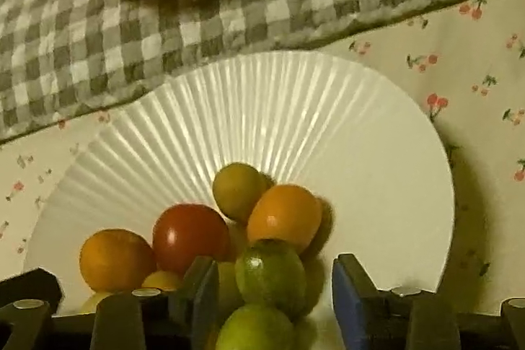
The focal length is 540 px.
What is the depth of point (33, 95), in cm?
38.9
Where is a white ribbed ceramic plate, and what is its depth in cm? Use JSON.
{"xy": [325, 124], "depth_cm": 26.5}
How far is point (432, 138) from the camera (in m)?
0.22
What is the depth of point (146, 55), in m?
0.36
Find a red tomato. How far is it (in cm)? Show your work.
Location: (189, 232)
Edge pixels: (153, 248), (225, 223)
Span in pixels = sqrt((225 - 153)**2 + (248 - 223)**2) = 76 px
Actual span ~ 3.6 cm
Distance from the camera = focal length * actual span / span in pixels = 540 * 3.6 / 76 = 25.6 cm
